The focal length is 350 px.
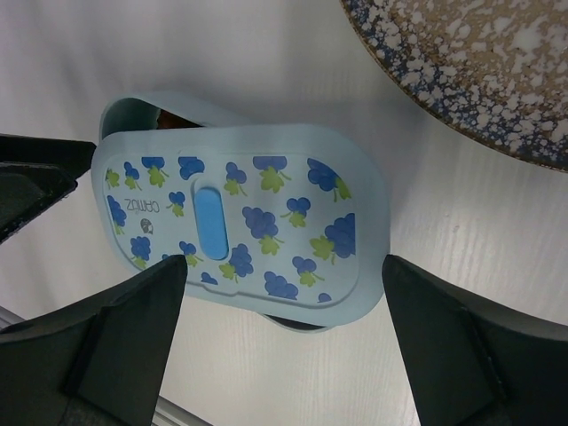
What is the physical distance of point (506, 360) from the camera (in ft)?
0.217

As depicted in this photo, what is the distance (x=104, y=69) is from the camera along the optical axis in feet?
0.847

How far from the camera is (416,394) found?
11.3cm

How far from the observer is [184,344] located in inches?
13.64

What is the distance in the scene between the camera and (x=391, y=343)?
0.228 m

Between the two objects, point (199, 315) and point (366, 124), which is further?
point (199, 315)

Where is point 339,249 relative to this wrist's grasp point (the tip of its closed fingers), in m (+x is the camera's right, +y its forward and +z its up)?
(0.025, 0.009, 0.004)

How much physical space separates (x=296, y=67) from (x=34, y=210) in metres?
0.149

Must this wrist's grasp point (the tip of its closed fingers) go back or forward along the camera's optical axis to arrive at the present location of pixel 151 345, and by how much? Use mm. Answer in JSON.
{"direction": "back", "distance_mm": 38}

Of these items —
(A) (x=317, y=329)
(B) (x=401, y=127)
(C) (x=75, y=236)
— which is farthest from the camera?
(C) (x=75, y=236)

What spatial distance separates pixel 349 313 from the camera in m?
0.169

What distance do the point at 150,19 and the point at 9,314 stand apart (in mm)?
571

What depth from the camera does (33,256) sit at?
436 mm

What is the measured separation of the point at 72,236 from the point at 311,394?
0.295m

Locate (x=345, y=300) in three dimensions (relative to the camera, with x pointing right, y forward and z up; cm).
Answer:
(2.8, 16.6, -4.0)

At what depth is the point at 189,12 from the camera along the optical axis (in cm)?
20.8

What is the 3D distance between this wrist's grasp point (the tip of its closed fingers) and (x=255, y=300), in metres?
0.055

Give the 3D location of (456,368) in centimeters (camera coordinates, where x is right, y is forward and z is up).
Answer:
(4.2, 8.6, -3.8)

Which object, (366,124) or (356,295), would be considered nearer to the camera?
(356,295)

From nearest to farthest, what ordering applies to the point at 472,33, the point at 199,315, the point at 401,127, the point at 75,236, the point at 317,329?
the point at 472,33 → the point at 401,127 → the point at 317,329 → the point at 199,315 → the point at 75,236

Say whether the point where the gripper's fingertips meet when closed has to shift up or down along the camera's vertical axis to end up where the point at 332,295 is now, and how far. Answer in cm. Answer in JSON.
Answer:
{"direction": "down", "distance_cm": 1.9}

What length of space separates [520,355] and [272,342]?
240mm

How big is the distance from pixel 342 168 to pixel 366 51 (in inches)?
2.73

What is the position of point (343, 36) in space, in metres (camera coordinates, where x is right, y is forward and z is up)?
(0.028, 0.173, 0.090)

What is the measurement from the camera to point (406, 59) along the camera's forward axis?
149 millimetres

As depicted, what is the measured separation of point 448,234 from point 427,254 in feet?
0.055

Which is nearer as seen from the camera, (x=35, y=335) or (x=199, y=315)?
(x=35, y=335)
